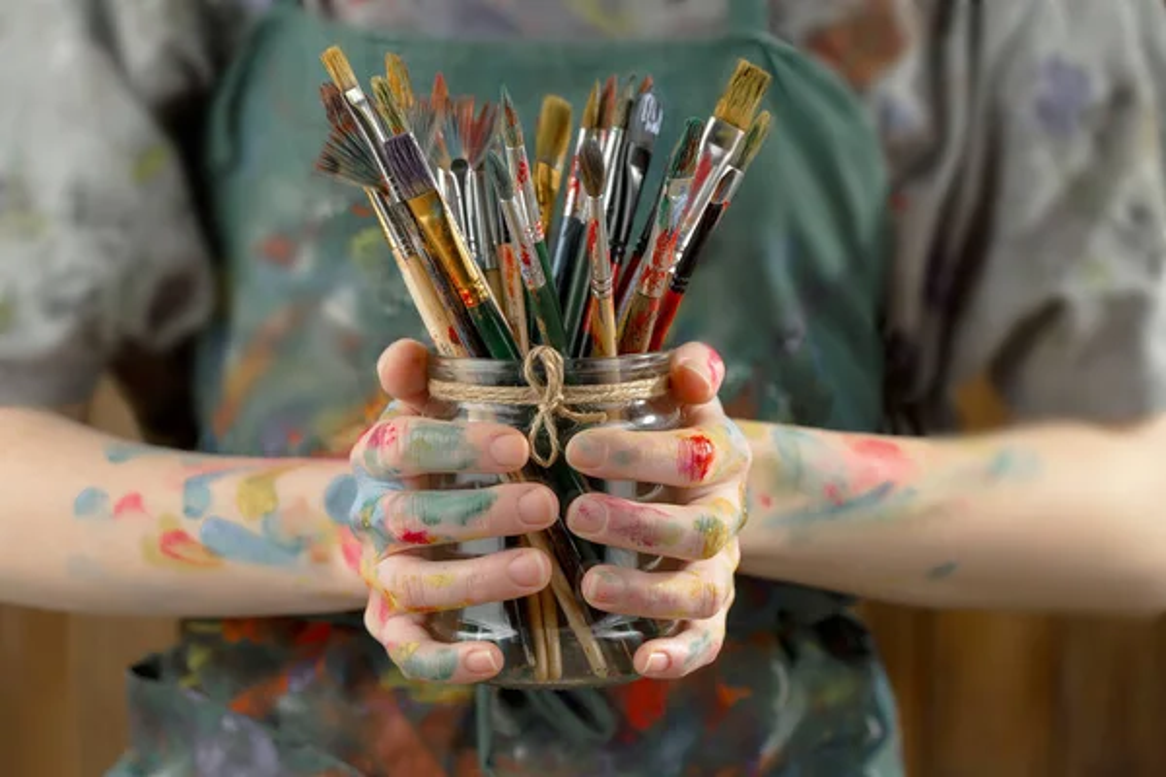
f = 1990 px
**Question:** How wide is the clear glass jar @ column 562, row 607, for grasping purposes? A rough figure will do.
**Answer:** 83 millimeters

